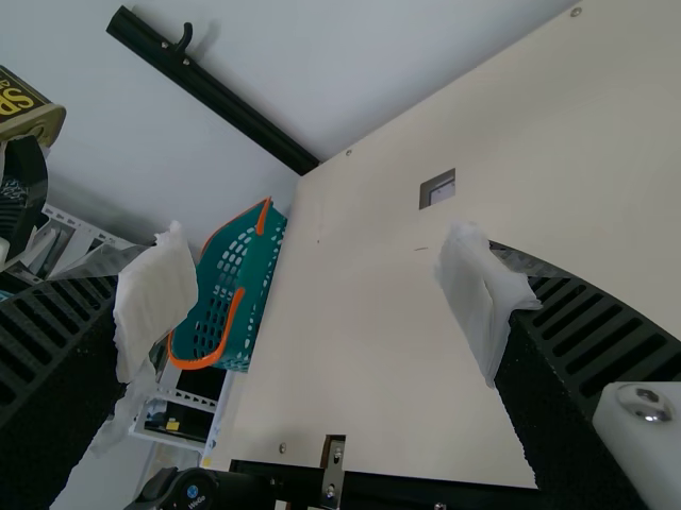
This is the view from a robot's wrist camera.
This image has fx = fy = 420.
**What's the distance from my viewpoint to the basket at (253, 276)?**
81.6 cm.

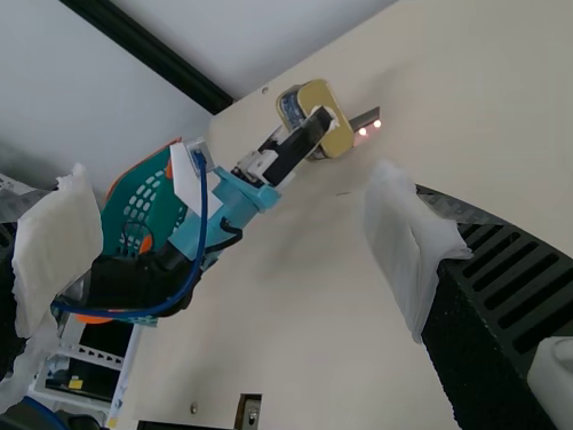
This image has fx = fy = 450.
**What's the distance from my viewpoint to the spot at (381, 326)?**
45.7 cm.

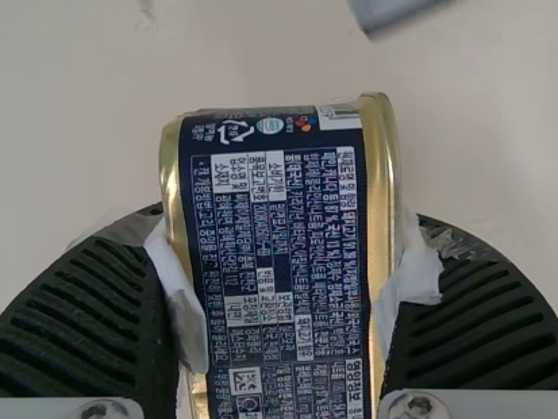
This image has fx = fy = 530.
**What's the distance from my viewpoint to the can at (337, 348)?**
10.7 cm.

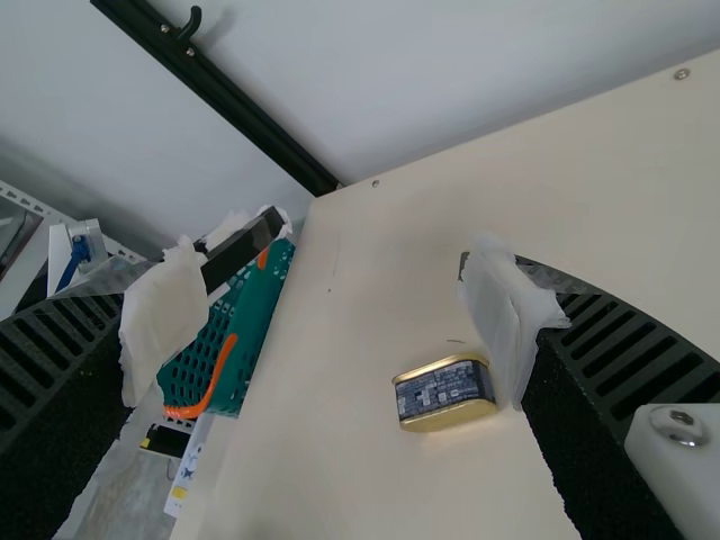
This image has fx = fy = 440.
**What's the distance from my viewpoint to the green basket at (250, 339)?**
73.2 cm.

